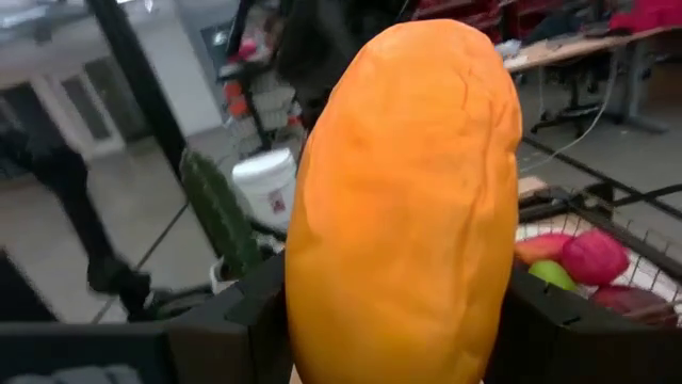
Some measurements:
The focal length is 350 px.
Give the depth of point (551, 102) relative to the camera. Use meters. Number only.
3.219

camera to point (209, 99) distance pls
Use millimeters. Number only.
5456

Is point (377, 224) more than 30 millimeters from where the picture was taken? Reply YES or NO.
YES

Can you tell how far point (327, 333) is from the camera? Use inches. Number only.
2.7

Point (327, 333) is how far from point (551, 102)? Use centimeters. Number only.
382.5

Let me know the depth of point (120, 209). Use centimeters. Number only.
406.7

